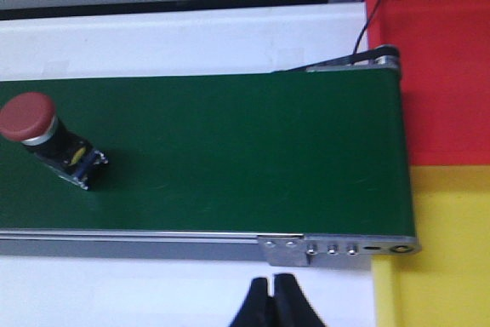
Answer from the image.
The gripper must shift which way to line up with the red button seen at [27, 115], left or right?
Left, judging by the image.
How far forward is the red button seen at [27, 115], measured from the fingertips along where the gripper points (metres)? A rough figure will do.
0.17 metres.
